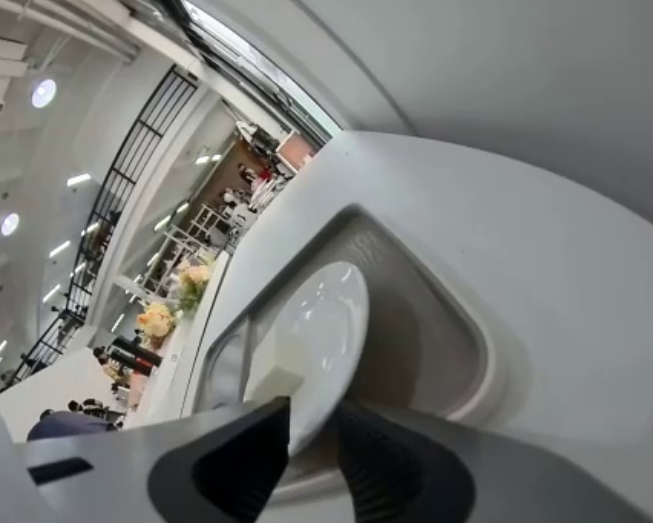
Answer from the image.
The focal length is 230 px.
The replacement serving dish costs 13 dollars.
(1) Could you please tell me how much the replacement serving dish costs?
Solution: The replacement serving dish costs 13 dollars.
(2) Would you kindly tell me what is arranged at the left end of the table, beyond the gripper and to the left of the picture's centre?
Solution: There are bunches of pale orange and yellowish flowers.
(3) Could you check if pixel <184, 105> is closer to the camera than 850 centimetres?
Solution: Yes.
(4) At what distance from the camera does pixel <288, 152> appear?
Solution: 311.6 centimetres.
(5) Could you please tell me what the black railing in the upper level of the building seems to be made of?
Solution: The railing appears to be made of metal.
(6) From where this photo was taken, how far away is pixel <117, 198>?
Solution: 393.4 centimetres.
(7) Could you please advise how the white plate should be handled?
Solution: Grip the rim gently and firmly.
(8) Is the tray located at <468, 351> at a shallower depth than pixel <439, 293>?
Solution: Yes.
